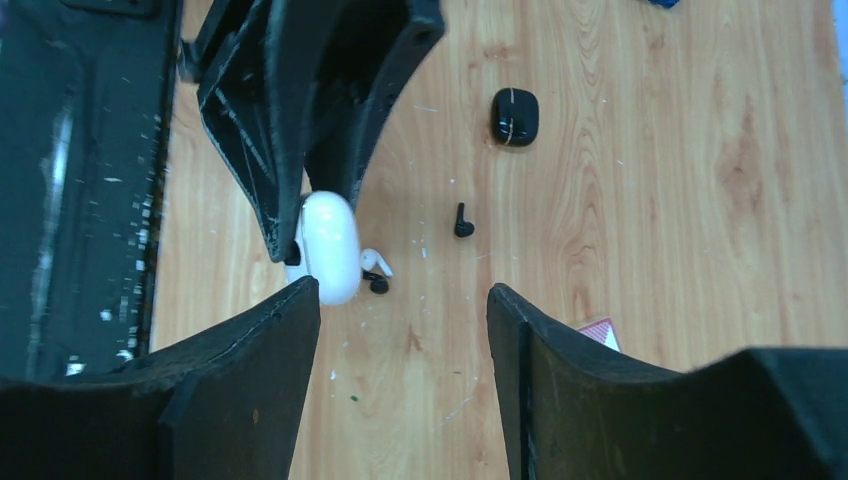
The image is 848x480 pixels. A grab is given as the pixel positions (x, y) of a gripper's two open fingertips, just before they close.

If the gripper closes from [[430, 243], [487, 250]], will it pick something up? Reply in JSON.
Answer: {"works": false, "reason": "slips"}

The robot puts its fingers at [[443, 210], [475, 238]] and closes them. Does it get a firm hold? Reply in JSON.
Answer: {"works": true}

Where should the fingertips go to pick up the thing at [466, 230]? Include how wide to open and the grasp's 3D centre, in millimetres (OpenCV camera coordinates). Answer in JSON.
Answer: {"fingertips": [[431, 228], [488, 219]], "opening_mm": 53, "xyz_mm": [36, -12, 379]}

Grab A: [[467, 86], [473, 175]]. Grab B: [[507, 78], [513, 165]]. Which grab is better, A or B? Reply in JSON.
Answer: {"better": "B", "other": "misses"}

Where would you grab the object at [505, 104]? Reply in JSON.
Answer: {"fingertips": [[479, 118], [542, 124]]}

